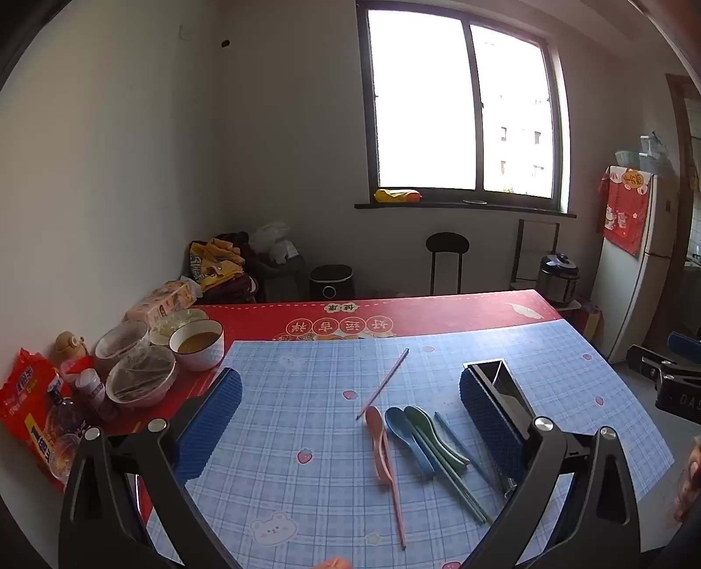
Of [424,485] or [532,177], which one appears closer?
[424,485]

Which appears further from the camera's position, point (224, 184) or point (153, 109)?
point (224, 184)

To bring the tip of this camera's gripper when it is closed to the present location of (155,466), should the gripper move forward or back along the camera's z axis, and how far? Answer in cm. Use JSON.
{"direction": "back", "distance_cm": 8.4}

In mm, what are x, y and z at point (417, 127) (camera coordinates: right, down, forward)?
(406, -959, 1333)

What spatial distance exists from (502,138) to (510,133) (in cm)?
8.5

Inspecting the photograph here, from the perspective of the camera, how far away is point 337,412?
0.458 metres

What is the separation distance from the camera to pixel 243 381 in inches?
21.07

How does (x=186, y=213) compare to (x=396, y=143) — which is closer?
(x=186, y=213)

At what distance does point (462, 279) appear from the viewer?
156.8 cm

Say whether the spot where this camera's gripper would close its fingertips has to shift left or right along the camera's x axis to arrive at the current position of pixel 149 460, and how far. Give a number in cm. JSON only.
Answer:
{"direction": "left", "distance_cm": 5.4}

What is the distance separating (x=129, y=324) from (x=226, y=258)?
575mm

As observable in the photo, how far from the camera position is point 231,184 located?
1329 millimetres

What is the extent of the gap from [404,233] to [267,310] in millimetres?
934

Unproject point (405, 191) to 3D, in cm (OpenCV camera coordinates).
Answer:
(31.4, -55.0, 139.2)

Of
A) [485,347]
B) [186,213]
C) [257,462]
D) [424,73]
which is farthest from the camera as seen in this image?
[424,73]

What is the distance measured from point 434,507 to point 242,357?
52.7 centimetres

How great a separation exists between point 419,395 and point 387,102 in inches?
59.70

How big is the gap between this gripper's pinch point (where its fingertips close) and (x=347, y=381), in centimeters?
42.9

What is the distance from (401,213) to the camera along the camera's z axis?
55.51 inches

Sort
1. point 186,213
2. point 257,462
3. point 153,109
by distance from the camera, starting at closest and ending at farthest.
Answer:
point 257,462
point 153,109
point 186,213

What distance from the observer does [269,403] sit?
0.477 meters

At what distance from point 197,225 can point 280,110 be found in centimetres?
74.4

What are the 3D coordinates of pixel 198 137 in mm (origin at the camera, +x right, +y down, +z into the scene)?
(-746, -765, 1033)

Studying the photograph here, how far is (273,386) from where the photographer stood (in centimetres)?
52.2

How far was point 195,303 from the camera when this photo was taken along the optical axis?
926 millimetres

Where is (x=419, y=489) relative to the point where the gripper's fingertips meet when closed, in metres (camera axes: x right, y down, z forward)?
(0.103, 0.254, 0.173)

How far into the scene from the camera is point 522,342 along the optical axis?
1.898ft
